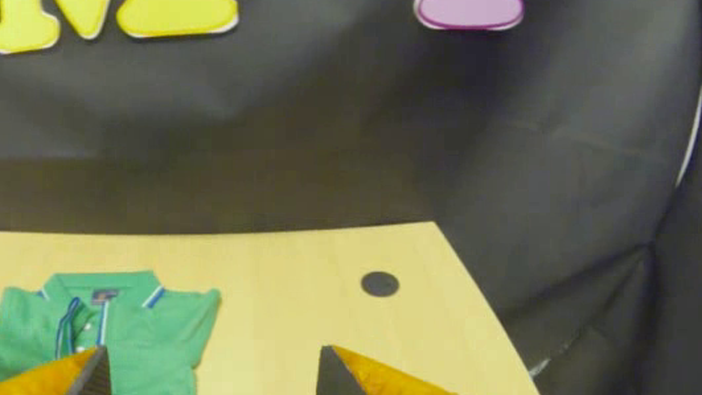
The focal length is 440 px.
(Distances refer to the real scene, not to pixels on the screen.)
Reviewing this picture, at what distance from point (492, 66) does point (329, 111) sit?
0.789 feet

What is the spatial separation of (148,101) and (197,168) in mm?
129

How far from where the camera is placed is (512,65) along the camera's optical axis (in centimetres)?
53.7

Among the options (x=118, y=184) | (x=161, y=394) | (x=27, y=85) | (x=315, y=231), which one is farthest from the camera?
(x=315, y=231)

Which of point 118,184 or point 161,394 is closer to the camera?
point 161,394

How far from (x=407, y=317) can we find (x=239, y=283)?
0.237m

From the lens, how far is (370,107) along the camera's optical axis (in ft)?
1.788

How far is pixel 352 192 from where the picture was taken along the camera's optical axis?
64.9cm

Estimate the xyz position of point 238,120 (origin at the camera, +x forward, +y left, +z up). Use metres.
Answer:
(0.514, 0.140, 0.111)

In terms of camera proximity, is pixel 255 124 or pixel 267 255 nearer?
pixel 255 124

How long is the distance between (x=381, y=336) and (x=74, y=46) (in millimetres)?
571

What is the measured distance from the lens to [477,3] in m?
0.469

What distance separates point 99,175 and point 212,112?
20.3 cm

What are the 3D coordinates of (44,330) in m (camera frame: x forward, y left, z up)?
(0.399, 0.363, -0.203)

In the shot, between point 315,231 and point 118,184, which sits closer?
point 118,184

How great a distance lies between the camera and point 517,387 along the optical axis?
0.437 meters

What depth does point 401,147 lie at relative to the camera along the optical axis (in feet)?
1.982

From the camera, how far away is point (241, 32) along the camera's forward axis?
1.479 ft

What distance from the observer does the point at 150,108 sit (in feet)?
1.566

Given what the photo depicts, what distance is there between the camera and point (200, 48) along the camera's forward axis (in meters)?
0.452

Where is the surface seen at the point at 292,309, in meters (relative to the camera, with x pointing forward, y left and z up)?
(0.530, 0.069, -0.166)

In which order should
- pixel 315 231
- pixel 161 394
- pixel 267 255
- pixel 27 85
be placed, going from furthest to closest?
pixel 315 231
pixel 267 255
pixel 27 85
pixel 161 394

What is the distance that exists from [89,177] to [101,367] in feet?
1.655
